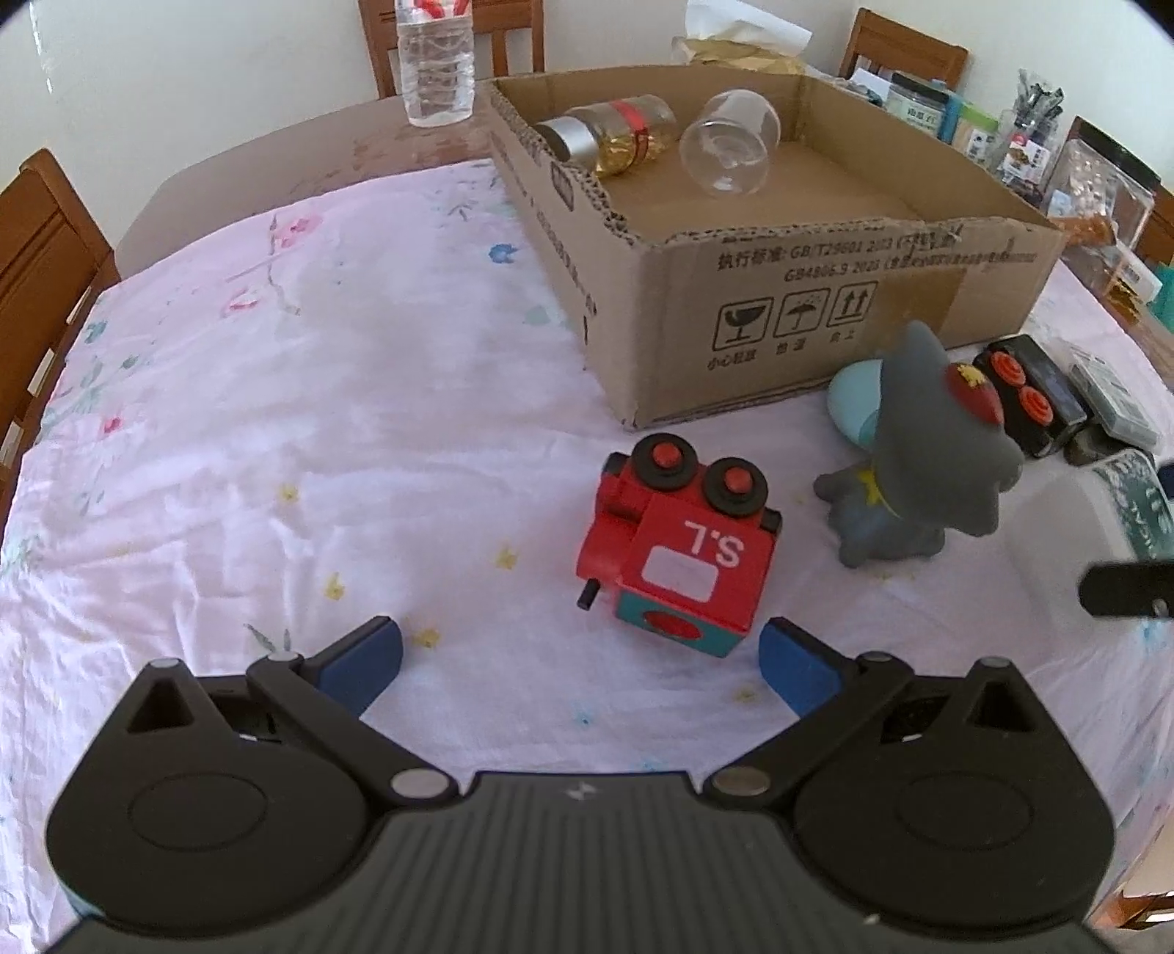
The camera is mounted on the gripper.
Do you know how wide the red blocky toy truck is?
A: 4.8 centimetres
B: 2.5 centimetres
A: 4.8 centimetres
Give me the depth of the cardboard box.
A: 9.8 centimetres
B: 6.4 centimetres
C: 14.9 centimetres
C: 14.9 centimetres
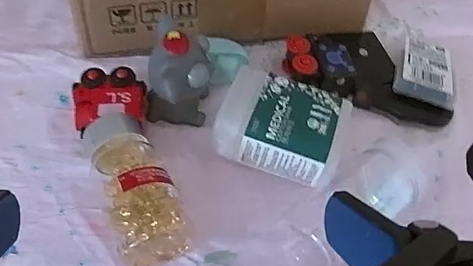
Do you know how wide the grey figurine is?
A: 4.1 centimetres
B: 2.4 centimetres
A: 4.1 centimetres
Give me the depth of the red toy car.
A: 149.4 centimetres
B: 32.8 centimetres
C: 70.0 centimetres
B: 32.8 centimetres
